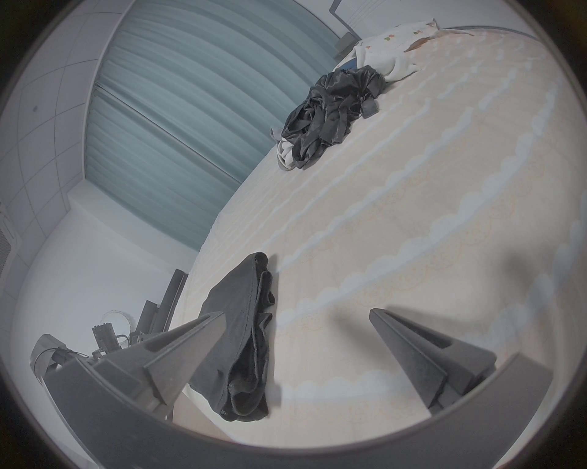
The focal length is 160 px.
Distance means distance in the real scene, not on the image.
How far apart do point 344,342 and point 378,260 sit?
0.071 m

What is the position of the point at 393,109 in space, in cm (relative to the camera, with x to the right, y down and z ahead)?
(17.4, -21.7, 20.0)

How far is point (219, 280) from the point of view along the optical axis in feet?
1.372

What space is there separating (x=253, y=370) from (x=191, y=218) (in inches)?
95.28

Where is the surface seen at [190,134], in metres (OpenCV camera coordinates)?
(-1.058, -1.030, 1.274)

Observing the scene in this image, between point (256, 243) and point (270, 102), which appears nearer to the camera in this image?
point (256, 243)

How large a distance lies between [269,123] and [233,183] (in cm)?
77.4

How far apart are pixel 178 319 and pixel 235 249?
0.647 metres

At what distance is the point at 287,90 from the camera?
1077 mm

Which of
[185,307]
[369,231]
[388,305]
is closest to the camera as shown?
[388,305]

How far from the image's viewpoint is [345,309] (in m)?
0.119

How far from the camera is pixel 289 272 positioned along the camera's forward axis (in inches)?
7.88

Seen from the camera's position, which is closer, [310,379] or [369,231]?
[310,379]

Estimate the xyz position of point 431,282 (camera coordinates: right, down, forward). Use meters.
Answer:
(0.090, 0.031, 0.080)

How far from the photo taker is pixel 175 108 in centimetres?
105.3

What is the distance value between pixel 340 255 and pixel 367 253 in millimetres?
30

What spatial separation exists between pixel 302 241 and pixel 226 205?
1.412 m

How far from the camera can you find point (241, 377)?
0.448 ft

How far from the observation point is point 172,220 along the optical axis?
2.043 m

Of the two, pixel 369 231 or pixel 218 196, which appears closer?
pixel 369 231

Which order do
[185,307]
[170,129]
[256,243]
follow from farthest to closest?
[170,129] > [185,307] > [256,243]

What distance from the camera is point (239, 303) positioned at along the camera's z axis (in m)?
0.208

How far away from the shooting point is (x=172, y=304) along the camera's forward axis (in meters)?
1.832
